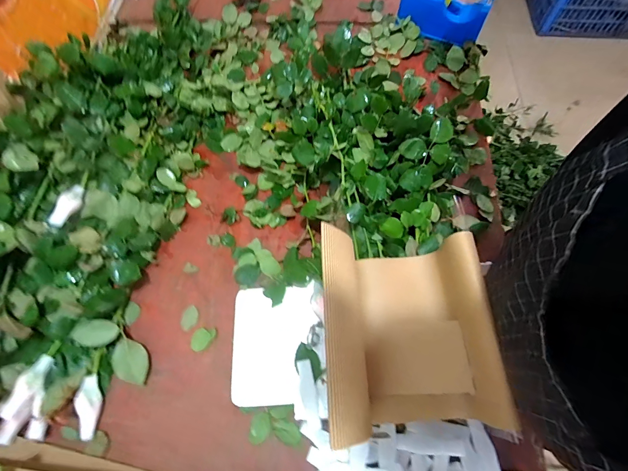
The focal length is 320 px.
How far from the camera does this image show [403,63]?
2.519ft

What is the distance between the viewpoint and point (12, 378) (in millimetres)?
497

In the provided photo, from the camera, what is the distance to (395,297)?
17.63 inches

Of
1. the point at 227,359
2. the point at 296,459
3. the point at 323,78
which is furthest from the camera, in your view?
the point at 323,78

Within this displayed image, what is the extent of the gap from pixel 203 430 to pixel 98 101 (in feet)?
2.18

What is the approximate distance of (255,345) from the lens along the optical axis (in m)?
0.51

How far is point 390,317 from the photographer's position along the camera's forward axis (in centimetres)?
43.5

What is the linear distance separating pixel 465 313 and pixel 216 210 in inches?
18.23

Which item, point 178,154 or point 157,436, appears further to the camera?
point 178,154

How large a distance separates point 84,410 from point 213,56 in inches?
30.37

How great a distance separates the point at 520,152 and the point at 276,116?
1.43 metres

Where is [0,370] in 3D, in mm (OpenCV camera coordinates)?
(-481, 207, 496)

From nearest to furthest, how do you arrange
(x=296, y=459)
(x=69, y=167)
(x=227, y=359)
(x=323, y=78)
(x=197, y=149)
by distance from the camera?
(x=296, y=459)
(x=227, y=359)
(x=69, y=167)
(x=197, y=149)
(x=323, y=78)

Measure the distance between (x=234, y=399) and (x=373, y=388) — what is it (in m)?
0.21

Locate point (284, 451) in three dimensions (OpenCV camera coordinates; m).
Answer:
(-0.043, 0.311, 0.467)

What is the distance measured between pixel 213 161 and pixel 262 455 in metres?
0.53

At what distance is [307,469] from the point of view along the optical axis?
1.491 ft

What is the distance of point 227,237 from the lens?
60.5cm

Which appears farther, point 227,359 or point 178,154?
point 178,154

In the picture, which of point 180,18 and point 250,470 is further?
point 180,18

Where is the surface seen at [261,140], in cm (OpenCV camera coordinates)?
(-10.9, -19.6, 67.0)

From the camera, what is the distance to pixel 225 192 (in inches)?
25.29

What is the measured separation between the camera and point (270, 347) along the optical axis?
511 mm
